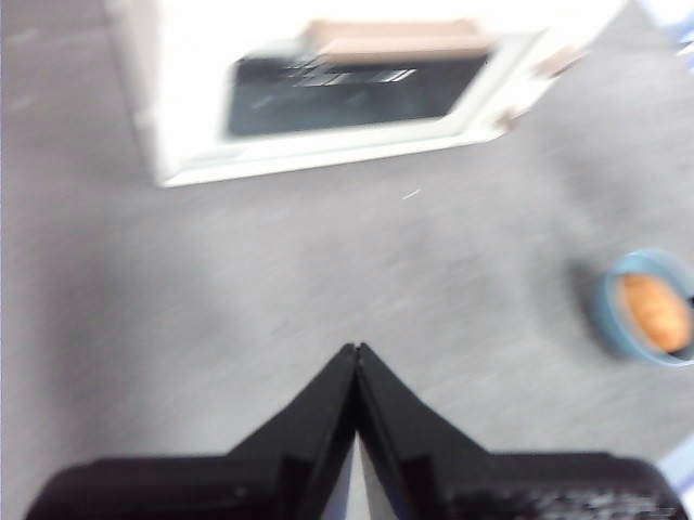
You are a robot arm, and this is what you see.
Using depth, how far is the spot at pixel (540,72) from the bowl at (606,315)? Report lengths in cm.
24.6 cm
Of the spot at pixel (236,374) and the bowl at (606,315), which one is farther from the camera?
the bowl at (606,315)
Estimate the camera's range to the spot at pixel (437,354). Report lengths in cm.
44.9 cm
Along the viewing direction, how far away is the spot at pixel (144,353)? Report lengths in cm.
37.0 cm
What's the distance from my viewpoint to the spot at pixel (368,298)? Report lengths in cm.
45.0 cm
